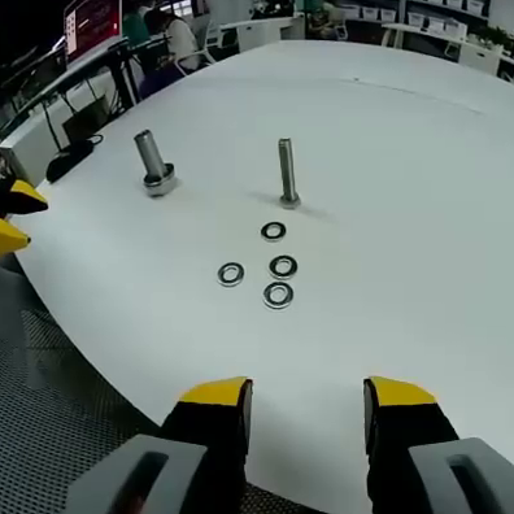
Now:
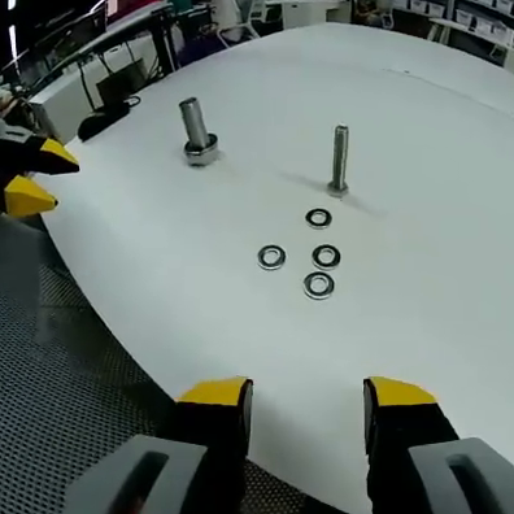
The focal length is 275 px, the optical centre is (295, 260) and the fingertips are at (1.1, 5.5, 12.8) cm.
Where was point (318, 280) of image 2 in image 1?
[277, 290]
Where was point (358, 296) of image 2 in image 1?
[318, 301]
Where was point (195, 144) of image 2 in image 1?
[153, 175]
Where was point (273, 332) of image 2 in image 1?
[237, 346]
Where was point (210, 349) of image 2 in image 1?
[179, 366]
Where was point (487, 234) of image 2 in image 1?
[448, 224]
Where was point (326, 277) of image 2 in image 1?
[285, 286]
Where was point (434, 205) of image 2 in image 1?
[389, 204]
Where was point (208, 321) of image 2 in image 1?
[175, 341]
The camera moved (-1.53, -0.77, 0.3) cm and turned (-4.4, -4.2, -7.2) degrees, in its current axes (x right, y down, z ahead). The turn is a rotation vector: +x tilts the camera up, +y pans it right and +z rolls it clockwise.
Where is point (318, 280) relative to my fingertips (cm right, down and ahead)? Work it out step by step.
Match in image 1: (277, 290)
Lens distortion: small
Without the rotation = (277, 290) rotated by (4.4, 4.2, 7.2) degrees = (295, 268)
Parallax in x = 295 − 318 = -23 px
Pixels from centre = 295 − 295 = 0 px
Depth = (focal length × move right − pixels from centre × move ahead) ÷ parallax = (275 × (-1.53) − 0 × 0.3) ÷ (-23) = (-420.75 − 0) ÷ (-23) = -420.75 ÷ (-23) = 18.3 cm
Right of the camera = (x − centre x) × depth ÷ focal length = (318 − 295) × 18.3 ÷ 275 = 1.5 cm
Down from the camera = (y − centre y) × depth ÷ focal length = (280 − 260) × 18.3 ÷ 275 = 1.3 cm
Offset = (right, down, depth) − fingertips = (1.5, 1.3, 18.3) − (1.1, 5.5, 12.8) = (0.4, -4.2, 5.5) cm
Between the fingers? no
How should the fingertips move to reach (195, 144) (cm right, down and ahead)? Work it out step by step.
Match in image 1: (153, 175)
Lens distortion: too large to triangulate
Depth by eye ≈ 23.8 cm
Right of the camera ≈ -9.8 cm
Down from the camera ≈ -11.2 cm
Offset = (right, down, depth) − fingertips = (-9.8, -11.2, 23.8) − (1.1, 5.5, 12.8) = (-10.9, -16.7, 11.0) cm
Between the fingers? no
